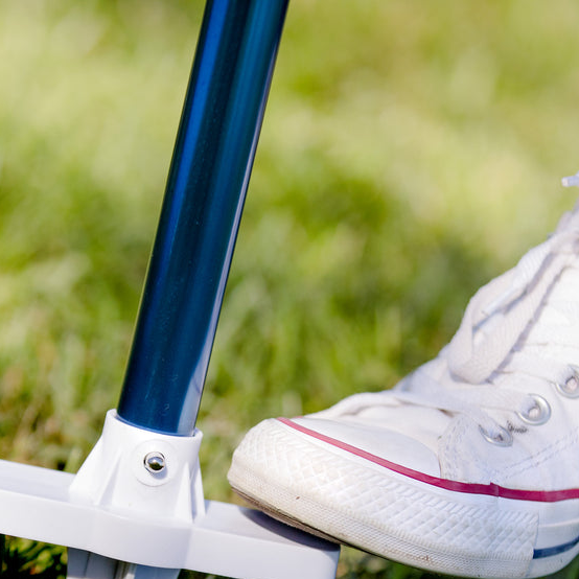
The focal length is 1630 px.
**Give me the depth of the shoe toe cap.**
0.624 m

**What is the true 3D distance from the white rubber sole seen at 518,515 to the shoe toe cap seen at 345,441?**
0.082 m

